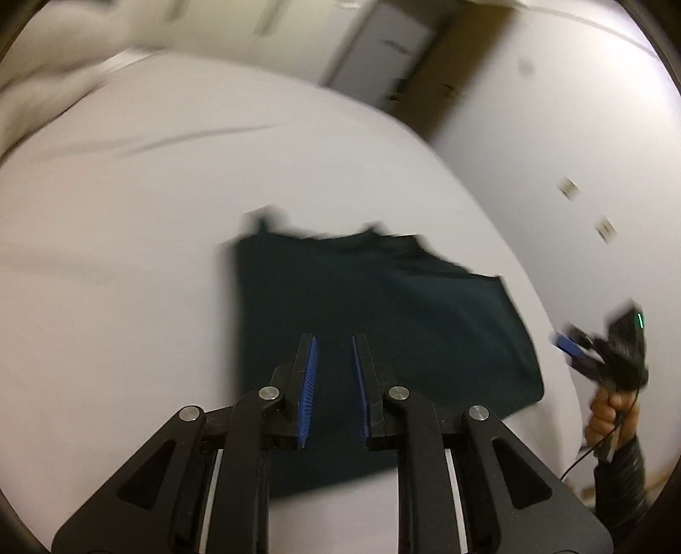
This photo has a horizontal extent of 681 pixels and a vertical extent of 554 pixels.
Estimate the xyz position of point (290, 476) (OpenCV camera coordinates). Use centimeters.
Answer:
(-3.2, 14.0, 14.5)

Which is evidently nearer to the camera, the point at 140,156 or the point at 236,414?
the point at 236,414

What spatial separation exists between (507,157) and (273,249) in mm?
1863

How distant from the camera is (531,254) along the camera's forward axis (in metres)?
1.251

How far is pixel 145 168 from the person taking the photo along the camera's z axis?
27.9 cm

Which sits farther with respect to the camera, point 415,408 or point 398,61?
point 398,61

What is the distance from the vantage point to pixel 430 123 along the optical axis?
2038mm

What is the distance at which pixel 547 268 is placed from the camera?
3.764 ft

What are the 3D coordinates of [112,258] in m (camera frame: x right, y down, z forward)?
(-0.222, -0.019, 0.190)

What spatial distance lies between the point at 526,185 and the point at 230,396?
1837 mm

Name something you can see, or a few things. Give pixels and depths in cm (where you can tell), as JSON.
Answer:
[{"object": "dark teal garment", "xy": [383, 333], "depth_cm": 26.6}, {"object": "white table", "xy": [128, 256], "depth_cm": 20.0}, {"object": "wall", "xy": [575, 128]}]

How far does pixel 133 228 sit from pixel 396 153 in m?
0.791

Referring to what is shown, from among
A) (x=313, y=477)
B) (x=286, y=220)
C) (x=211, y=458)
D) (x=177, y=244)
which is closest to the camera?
(x=211, y=458)

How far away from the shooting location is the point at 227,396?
0.176 m

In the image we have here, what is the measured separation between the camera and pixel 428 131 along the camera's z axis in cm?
209.1

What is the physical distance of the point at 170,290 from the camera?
20.5 cm

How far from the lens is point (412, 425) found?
0.064 metres

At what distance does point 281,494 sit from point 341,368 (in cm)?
11.9
